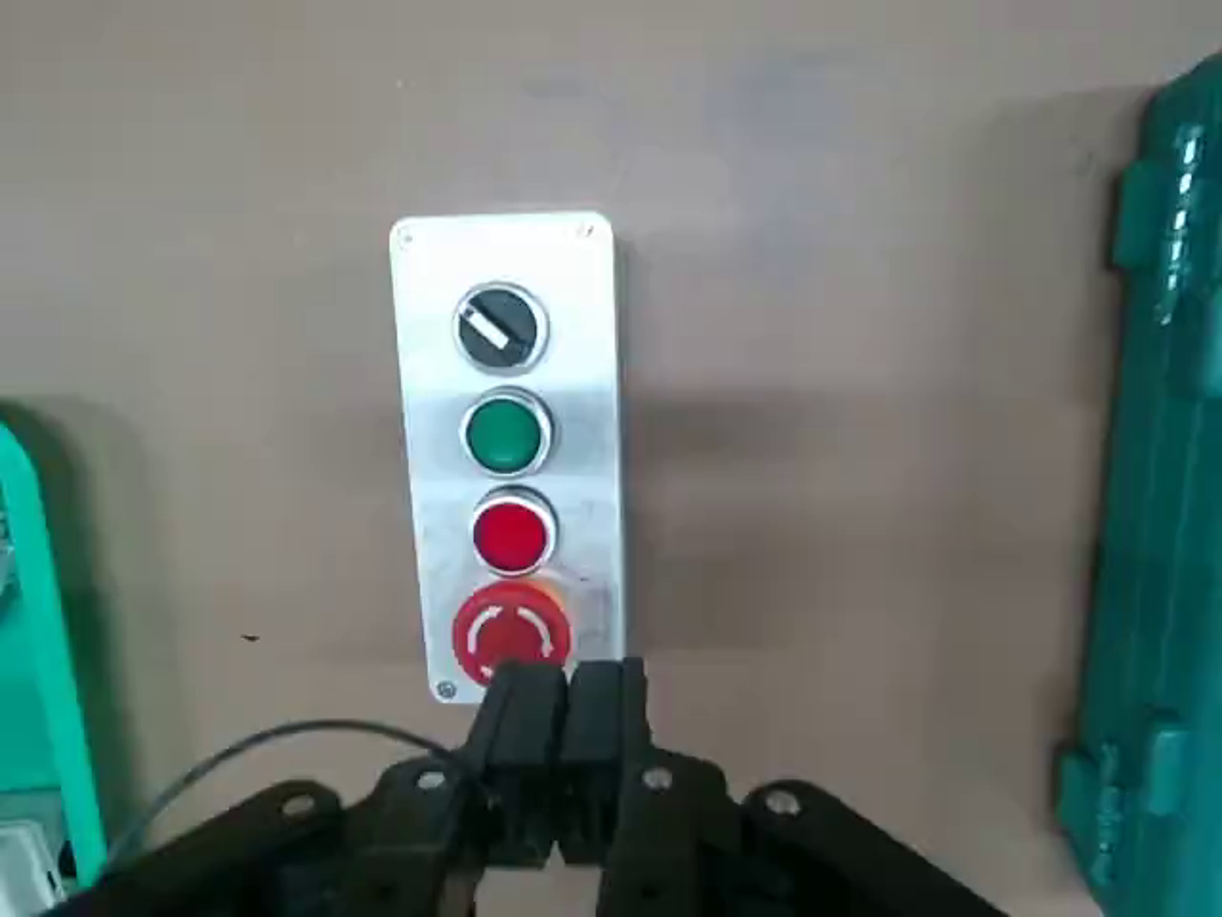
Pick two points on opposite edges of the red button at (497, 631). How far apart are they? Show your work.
Actual span ~ 3.7 cm
Endpoints: (453, 643), (564, 613)
Span in the image = sqrt((564 - 453)**2 + (643 - 613)**2) = 115 px
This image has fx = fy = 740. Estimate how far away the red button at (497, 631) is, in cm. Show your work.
Distance = focal length * actual span / span in the image = 740 * 3.7 / 115 = 23.8 cm
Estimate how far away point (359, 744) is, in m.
0.348
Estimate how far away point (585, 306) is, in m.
0.234
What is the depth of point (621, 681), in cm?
13.7
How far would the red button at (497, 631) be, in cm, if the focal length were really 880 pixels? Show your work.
Distance = focal length * actual span / span in the image = 880 * 3.7 / 115 = 28.3 cm
